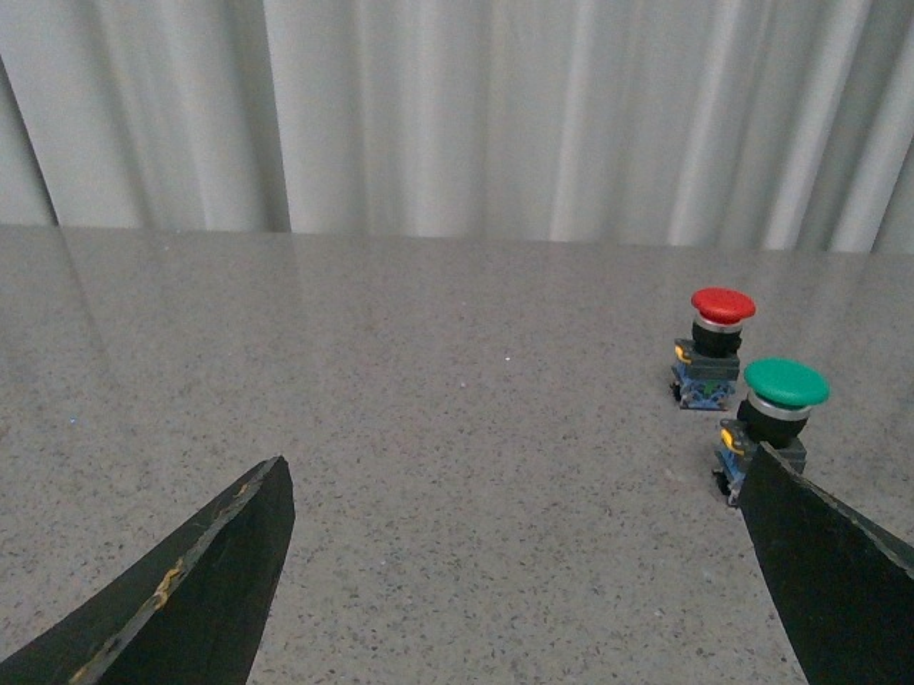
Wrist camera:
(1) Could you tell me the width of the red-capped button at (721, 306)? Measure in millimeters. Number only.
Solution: 36
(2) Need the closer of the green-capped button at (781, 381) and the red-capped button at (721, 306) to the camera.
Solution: green-capped button
